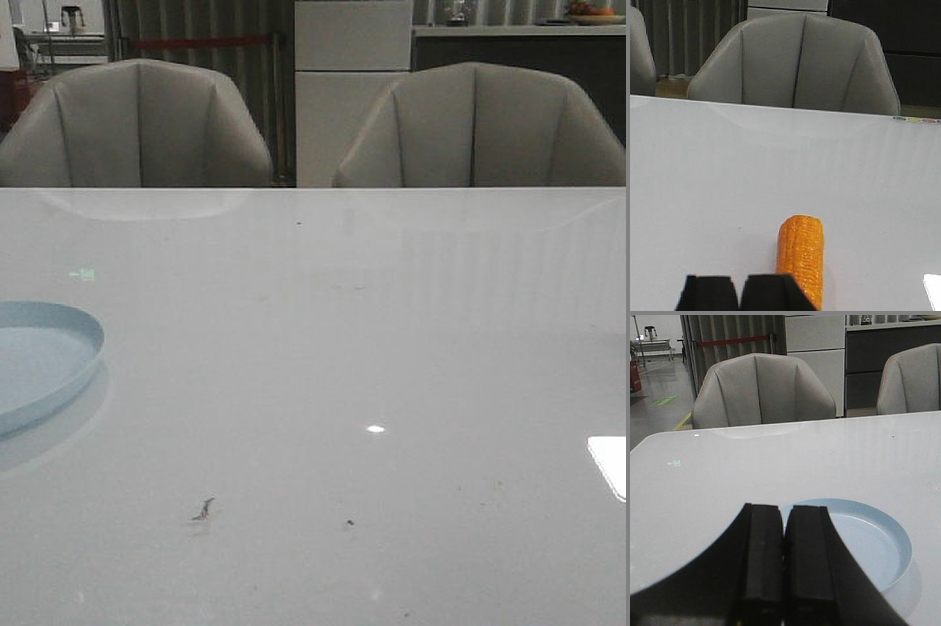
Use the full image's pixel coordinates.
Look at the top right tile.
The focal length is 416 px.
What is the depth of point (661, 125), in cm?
74.1
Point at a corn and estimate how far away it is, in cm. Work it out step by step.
Pixel: (803, 258)
Endpoints: (777, 262), (823, 263)
Span in pixels = √((823 - 777)² + (263 - 262)²) = 46 px
True span ≈ 4.0 cm
Distance from the camera = focal length × true span / span in pixels = 416 × 4.0 / 46 = 36.2 cm
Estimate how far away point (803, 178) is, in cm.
58.2
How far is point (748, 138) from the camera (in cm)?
70.6
